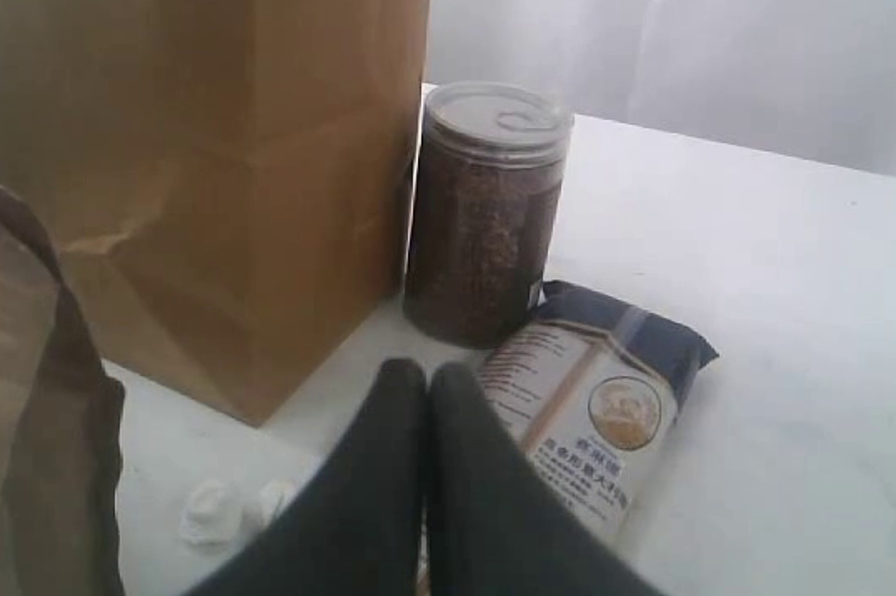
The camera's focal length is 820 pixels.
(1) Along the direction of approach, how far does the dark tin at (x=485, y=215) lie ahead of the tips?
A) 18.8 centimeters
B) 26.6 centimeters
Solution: B) 26.6 centimeters
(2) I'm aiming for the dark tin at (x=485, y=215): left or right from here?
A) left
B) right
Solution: B) right
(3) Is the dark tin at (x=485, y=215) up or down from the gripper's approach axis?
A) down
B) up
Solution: A) down
